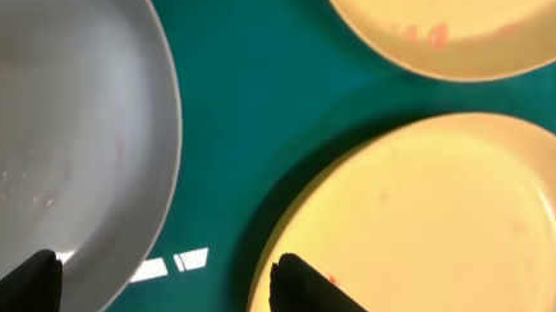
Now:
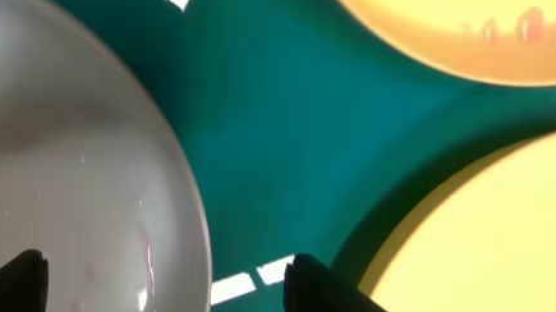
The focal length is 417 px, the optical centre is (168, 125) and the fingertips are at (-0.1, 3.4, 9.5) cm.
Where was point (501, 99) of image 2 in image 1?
[407, 90]
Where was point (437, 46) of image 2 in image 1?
[374, 34]
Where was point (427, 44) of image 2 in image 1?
[368, 30]
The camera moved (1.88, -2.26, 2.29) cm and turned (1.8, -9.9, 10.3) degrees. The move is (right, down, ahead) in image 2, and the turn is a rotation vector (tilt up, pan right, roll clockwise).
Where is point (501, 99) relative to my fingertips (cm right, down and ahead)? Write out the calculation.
In image 1: (407, 90)
Lens distortion: small
Corrected for the turn = (407, 90) rotated by (-1.8, 9.9, -10.3) degrees = (502, 45)
Parallax in y = 45 - 99 = -54 px
Pixels from centre = 45 - 125 = -80 px
Depth = (focal length * move down - pixels from centre * move ahead) / parallax = (417 * (-2.26) - (-80) * 2.29) / (-54) = (-942.42 - (-183.2)) / (-54) = -759.22 / (-54) = 14.1 cm
Right of the camera ~ 11.5 cm
Down from the camera ~ -0.9 cm
Offset = (right, down, depth) - fingertips = (11.5, -0.9, 14.1) - (-0.1, 3.4, 9.5) = (11.6, -4.3, 4.6) cm
If I closed now, would that point be between the fingertips? no
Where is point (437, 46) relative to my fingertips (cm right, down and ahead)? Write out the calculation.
In image 1: (374, 34)
Lens distortion: small
Corrected for the turn = (374, 34) rotated by (-1.8, 9.9, -10.3) degrees = (449, -7)
Parallax in y = -7 - 46 = -53 px
Pixels from centre = -7 - 125 = -132 px
Depth = (focal length * move down - pixels from centre * move ahead) / parallax = (417 * (-2.26) - (-132) * 2.29) / (-53) = (-942.42 - (-302.28)) / (-53) = -640.14 / (-53) = 12.1 cm
Right of the camera = (x - centre x) * depth / focal length = (437 - 168) * 12.1 / 417 = 7.8 cm
Down from the camera = (y - centre y) * depth / focal length = (46 - 125) * 12.1 / 417 = -2.3 cm
Offset = (right, down, depth) - fingertips = (7.8, -2.3, 12.1) - (-0.1, 3.4, 9.5) = (7.9, -5.7, 2.6) cm
If I closed now, would that point be between the fingertips? no
